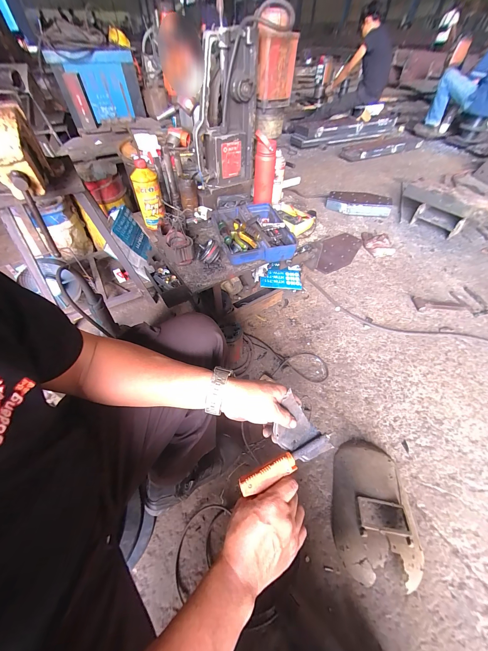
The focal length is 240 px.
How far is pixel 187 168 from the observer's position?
105.2cm

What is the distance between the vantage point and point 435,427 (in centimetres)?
77.6

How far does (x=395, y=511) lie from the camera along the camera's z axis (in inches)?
24.96

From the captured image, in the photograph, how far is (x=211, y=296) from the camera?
0.968m

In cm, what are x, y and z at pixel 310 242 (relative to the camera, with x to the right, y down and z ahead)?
(25.0, -31.3, 89.6)

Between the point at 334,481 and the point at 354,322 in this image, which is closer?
the point at 334,481

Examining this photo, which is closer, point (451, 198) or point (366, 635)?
point (366, 635)

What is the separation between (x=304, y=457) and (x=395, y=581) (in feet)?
1.638

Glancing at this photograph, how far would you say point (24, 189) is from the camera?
1.862 ft

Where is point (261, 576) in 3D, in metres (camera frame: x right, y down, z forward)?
(0.022, 0.305, 0.288)

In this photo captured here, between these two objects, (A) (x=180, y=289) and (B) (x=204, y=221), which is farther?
(B) (x=204, y=221)

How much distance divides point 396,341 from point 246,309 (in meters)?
0.639

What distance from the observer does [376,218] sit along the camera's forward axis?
1642mm

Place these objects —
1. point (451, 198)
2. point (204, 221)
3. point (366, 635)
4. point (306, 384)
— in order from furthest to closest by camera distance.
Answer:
point (451, 198), point (204, 221), point (306, 384), point (366, 635)

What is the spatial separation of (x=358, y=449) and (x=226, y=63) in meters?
1.321

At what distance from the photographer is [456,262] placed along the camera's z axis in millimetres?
1326

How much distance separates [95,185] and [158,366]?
1.058 metres

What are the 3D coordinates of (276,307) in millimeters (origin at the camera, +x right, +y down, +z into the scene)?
(150, -81, 1089)

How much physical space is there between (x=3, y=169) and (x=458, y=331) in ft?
5.306

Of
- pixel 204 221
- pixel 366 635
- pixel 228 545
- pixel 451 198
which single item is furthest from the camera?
pixel 451 198

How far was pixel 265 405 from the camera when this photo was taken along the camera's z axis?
35.0 cm

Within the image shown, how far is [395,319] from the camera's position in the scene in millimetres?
1066

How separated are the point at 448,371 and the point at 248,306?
81.0cm
